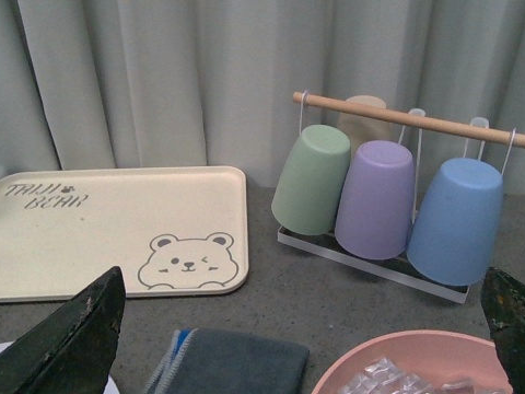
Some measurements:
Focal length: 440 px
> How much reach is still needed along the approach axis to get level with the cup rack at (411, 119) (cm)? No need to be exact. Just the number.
36
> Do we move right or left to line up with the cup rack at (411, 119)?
right
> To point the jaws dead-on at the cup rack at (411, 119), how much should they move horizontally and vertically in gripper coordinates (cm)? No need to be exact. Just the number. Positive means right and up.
(16, -11)
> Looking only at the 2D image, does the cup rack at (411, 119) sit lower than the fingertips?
no
